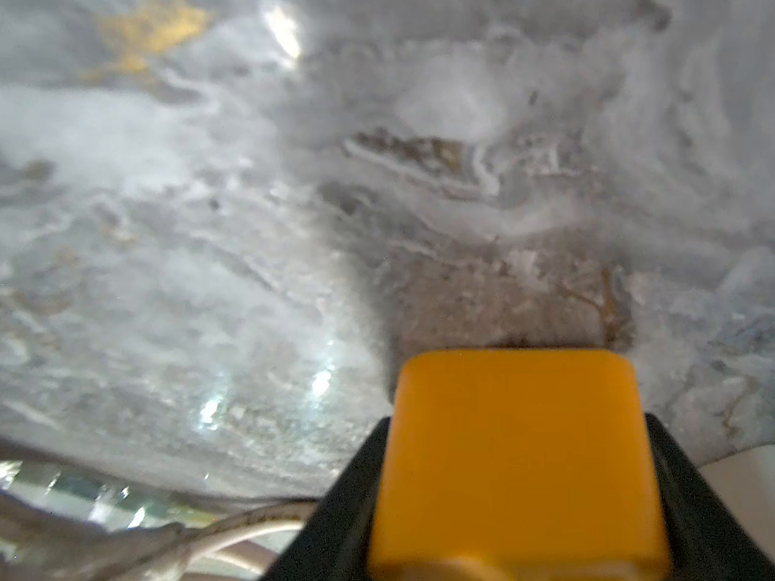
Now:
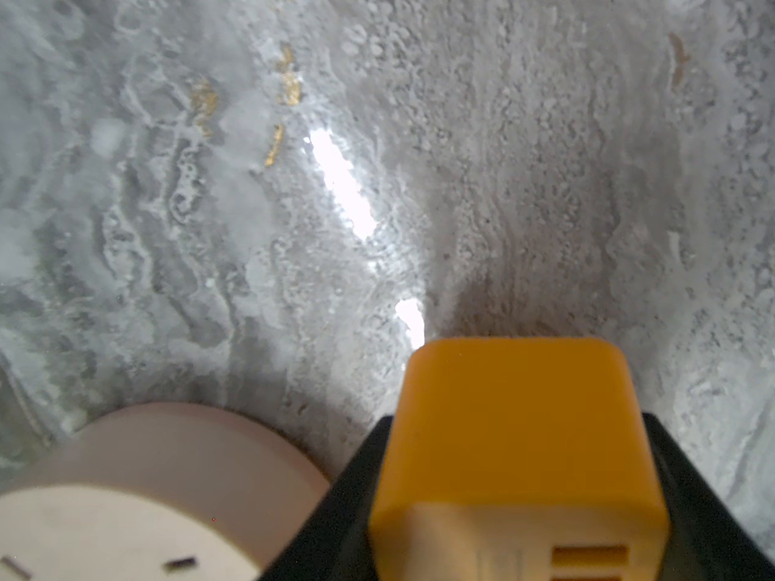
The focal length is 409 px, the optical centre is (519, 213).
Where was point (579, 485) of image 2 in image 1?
moved
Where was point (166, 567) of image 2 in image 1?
out of view
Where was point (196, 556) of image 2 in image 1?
out of view
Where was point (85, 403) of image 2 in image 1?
out of view
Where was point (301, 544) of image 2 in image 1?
on the gripper
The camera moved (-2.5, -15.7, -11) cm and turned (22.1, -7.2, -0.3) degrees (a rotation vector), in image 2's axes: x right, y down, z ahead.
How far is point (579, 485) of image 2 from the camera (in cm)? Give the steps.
Same point in image 1: it moved, so can't triangulate
Depth ≈ 6.4 cm
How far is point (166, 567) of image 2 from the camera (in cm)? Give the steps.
Same point in image 1: out of view, so can't triangulate
Depth ≈ 9.7 cm
